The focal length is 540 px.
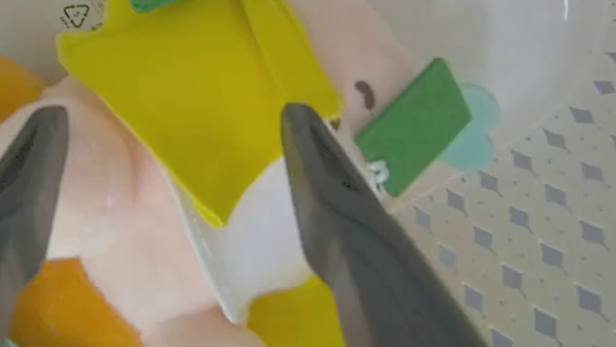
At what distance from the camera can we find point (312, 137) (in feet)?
0.308

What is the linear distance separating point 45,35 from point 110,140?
0.297ft

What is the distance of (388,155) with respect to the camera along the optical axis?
128 mm

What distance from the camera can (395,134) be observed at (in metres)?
0.129

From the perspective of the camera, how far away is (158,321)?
12.3 cm

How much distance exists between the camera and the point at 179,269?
120mm

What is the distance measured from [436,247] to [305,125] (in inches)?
4.67

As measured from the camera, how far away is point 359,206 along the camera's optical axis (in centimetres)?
8.2

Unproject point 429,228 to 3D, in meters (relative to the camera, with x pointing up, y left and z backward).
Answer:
(-0.019, -0.041, -0.207)

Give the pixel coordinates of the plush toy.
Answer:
(191, 81)

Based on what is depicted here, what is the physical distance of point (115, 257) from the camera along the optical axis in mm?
116

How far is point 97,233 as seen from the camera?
0.109 meters

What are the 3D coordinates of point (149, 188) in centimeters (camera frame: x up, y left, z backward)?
(-0.4, 3.4, -11.4)

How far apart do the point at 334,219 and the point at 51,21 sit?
14.0cm
